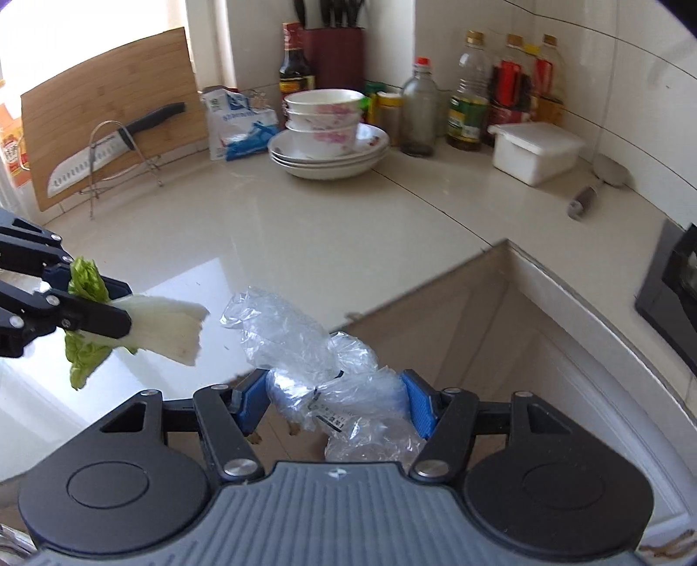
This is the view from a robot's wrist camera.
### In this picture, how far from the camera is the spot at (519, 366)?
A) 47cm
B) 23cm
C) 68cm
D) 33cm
A

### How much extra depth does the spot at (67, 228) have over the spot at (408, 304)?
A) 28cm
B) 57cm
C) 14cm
C

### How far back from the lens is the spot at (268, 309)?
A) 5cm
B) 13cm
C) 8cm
B

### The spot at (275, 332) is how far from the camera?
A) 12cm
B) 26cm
A

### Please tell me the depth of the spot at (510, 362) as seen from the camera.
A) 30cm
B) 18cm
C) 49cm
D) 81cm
C

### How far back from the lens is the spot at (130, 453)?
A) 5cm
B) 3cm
A

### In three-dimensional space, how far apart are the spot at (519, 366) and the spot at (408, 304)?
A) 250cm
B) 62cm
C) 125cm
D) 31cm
D

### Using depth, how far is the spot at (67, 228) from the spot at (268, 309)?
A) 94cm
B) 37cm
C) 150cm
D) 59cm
D

